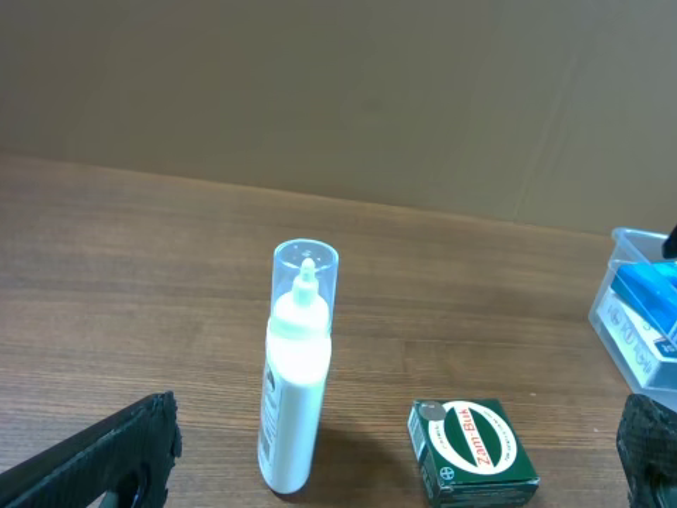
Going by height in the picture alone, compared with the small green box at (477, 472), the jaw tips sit higher.
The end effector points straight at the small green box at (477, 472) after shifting 44mm right and 153mm down.
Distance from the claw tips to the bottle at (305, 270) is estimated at 110mm.
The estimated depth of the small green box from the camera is 260mm.
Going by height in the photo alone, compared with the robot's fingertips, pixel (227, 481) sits lower.
